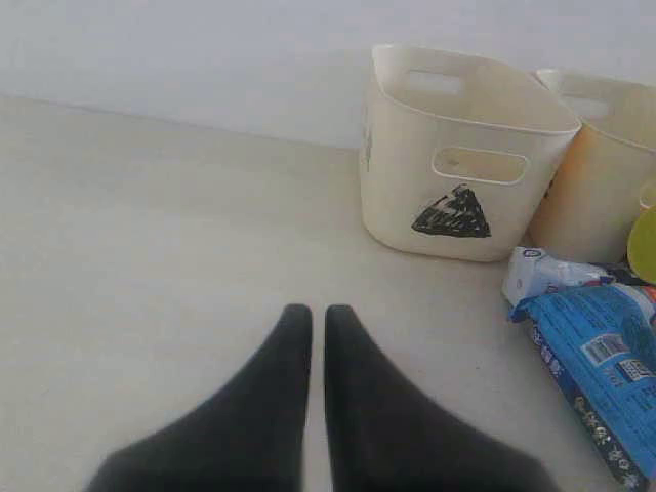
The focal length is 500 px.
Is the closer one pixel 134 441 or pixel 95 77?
pixel 134 441

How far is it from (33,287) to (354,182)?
31.3 cm

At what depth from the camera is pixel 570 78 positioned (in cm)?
49.2

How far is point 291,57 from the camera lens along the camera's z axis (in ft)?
1.779

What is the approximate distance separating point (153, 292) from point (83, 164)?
0.701ft

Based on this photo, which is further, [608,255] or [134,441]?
[608,255]

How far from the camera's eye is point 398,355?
31.8 centimetres

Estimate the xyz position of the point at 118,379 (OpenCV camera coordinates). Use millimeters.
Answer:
(-111, 84, 272)

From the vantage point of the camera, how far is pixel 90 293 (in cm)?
32.8

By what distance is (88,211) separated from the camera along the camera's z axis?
1.351 feet

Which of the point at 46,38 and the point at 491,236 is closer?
the point at 491,236

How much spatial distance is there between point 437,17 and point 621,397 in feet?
1.273

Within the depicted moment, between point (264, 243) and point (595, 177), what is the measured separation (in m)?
0.253

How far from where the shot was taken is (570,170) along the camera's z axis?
387mm

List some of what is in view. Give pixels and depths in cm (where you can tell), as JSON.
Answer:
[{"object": "triangle bin", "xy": [456, 155]}, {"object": "blue bag", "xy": [606, 358], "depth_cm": 26.4}]

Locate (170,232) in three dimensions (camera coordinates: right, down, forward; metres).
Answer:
(-0.124, 0.007, 0.403)

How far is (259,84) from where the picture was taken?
22.11 inches

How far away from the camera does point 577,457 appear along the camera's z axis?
270 millimetres
